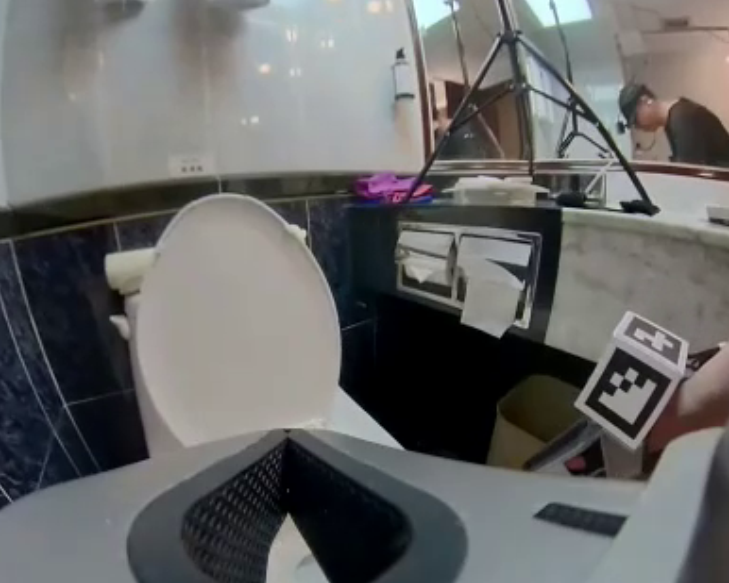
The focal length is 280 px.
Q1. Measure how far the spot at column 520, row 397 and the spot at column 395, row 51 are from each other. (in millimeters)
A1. Between the spot at column 520, row 397 and the spot at column 395, row 51, the distance is 1120 mm.

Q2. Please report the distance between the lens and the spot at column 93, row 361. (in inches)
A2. The spot at column 93, row 361 sits 17.4 in from the camera.

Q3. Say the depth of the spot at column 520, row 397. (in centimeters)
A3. From the viewpoint of this photo, the spot at column 520, row 397 is 80.8 cm away.

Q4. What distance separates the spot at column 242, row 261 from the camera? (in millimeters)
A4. From the lens, the spot at column 242, row 261 is about 440 mm away.

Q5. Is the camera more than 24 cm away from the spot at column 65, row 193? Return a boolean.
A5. True

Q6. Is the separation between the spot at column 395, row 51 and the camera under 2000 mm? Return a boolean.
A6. True

